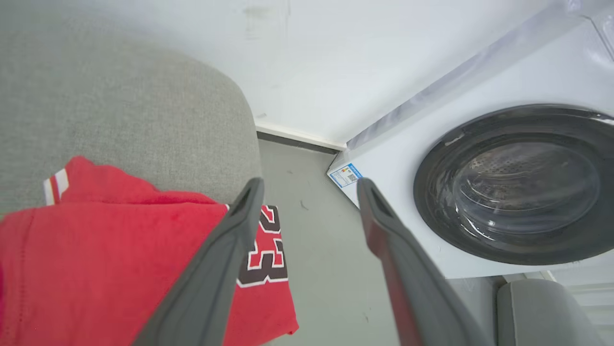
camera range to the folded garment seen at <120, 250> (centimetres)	14
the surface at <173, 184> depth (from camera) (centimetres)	21
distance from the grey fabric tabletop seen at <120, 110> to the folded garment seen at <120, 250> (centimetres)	13
